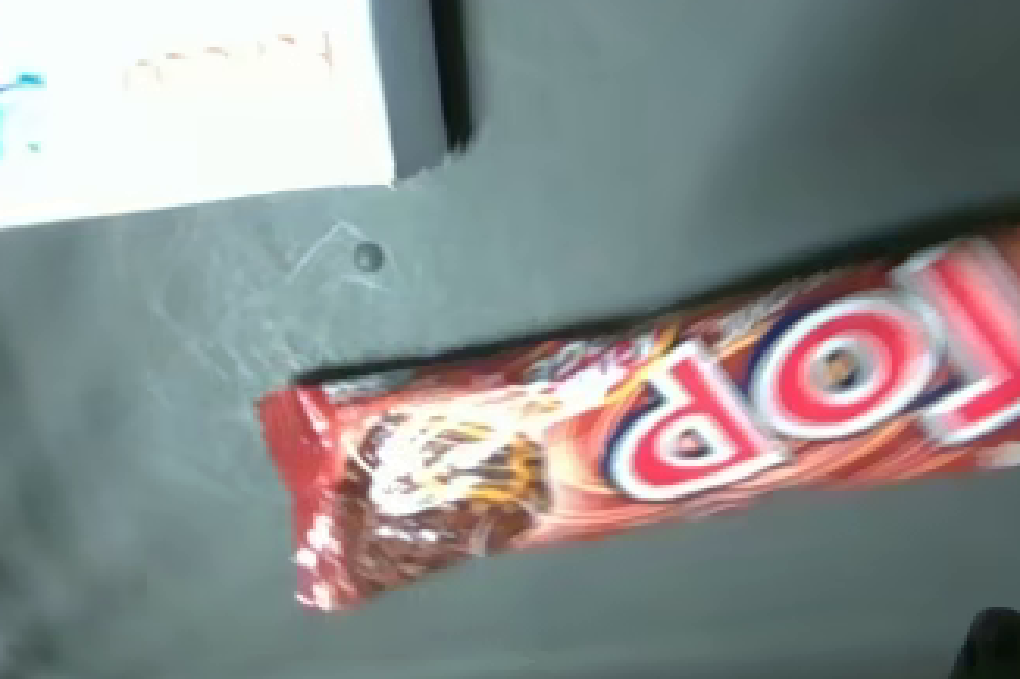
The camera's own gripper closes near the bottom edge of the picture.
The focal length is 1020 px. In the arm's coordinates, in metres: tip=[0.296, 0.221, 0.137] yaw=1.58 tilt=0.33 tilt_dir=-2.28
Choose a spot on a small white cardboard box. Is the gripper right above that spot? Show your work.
Small white cardboard box: pixel (214, 73)
Spot straight below the gripper: (583, 363)
Error right in the picture ≈ -0.071 m
Error up in the picture ≈ 0.052 m
Picture right, in the arm's axes = (cos(yaw), sin(yaw)) = (cos(1.58), sin(1.58)) = (-0.009, 1.000)
Picture up, in the arm's axes = (-sin(yaw), cos(yaw)) = (-1.000, -0.009)
Move = error right · picture right + error up · picture up = -0.071 · (-0.009, 1.000) + 0.052 · (-1.000, -0.009) = (-0.051, -0.071) m
Target = tip + move = (0.296, 0.221) + (-0.051, -0.071) = (0.245, 0.150) m
Length of the move = √((-0.051)² + (-0.071)²) = 0.087 m
Lined up (within 0.02 m)? 0.087 ≥ 0.02, so no
